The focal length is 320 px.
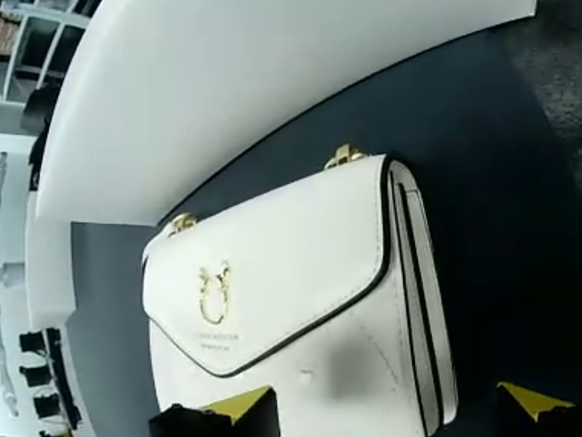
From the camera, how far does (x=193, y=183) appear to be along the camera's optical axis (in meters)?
0.28

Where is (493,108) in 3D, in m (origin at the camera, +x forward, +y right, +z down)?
(0.136, 0.099, -0.062)

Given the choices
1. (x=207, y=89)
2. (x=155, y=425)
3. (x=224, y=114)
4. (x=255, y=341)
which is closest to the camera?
(x=155, y=425)

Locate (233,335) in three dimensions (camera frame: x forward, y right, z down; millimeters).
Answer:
(145, -29, 53)

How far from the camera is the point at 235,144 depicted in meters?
0.25

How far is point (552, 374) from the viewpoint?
0.10 meters

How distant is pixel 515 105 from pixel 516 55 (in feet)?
0.11

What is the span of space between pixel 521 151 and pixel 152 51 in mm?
194

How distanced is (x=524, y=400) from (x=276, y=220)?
11.8 centimetres

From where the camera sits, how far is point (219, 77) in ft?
0.59

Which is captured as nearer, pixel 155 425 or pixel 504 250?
pixel 155 425

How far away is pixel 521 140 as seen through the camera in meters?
0.13

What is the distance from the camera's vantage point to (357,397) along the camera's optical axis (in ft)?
0.35

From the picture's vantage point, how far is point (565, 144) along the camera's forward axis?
111 mm

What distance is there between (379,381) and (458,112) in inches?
5.42

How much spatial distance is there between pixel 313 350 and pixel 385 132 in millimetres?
124

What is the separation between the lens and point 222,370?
146 millimetres

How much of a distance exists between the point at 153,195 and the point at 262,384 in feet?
0.70

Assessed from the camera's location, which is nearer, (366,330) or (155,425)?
(155,425)

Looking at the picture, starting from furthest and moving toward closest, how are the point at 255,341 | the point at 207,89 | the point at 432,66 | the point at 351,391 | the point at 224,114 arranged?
the point at 224,114 > the point at 207,89 > the point at 432,66 > the point at 255,341 > the point at 351,391

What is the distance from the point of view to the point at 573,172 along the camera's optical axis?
107 mm

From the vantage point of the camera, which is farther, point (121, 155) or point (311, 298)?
point (121, 155)

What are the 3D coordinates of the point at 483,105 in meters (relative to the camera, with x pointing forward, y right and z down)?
(0.140, 0.094, -0.064)
